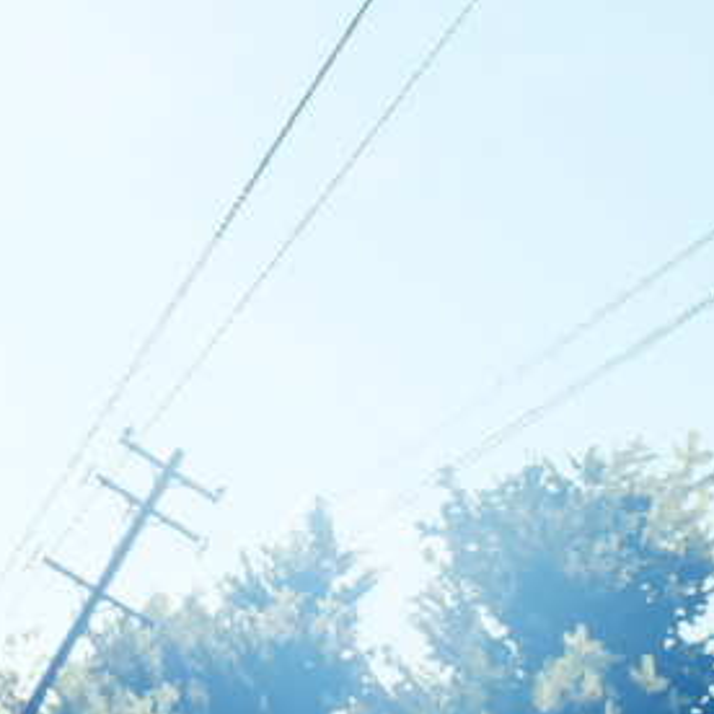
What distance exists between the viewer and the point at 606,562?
5.65 metres

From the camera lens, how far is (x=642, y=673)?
4.98 metres

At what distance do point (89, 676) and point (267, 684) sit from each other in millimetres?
11353

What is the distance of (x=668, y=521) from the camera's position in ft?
20.4

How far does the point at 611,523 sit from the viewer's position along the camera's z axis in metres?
6.37

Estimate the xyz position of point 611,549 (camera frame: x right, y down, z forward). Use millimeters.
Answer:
(1799, 1440, 6058)

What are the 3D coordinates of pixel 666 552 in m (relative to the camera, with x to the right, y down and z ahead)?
(2.25, 1.50, 6.26)

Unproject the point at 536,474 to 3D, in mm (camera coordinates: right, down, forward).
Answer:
(1328, 949, 6378)

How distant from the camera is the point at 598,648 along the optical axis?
204 inches

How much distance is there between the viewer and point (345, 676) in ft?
34.7

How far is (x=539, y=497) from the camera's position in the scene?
6304 mm

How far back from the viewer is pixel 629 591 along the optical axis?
18.5 ft

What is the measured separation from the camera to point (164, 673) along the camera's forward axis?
15227 millimetres
